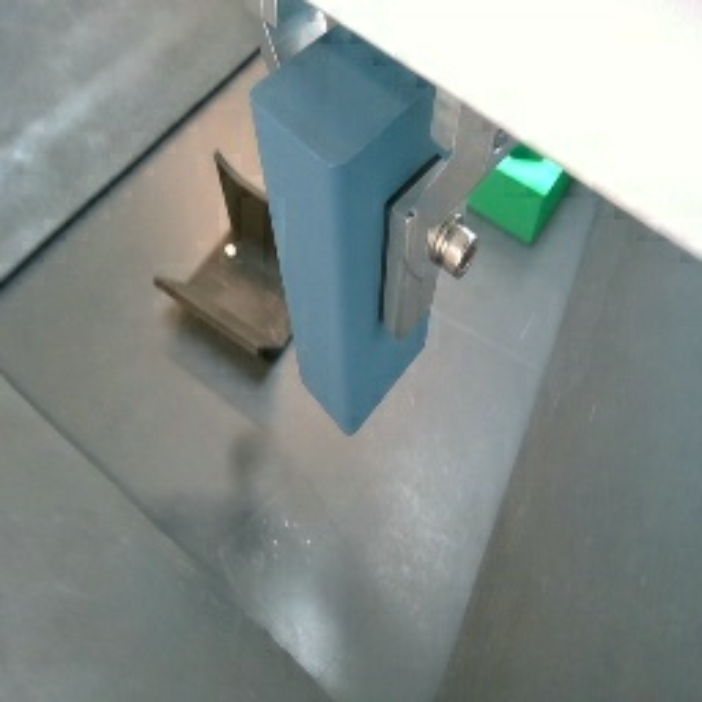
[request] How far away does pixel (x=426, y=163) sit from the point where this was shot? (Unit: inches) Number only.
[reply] 4.3
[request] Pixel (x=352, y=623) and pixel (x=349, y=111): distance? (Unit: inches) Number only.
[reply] 10.3
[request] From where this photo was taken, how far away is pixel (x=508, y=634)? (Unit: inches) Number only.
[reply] 9.7
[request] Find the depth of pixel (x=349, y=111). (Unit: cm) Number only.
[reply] 9.7
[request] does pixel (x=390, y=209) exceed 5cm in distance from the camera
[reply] Yes.
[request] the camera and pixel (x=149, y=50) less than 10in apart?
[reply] No.
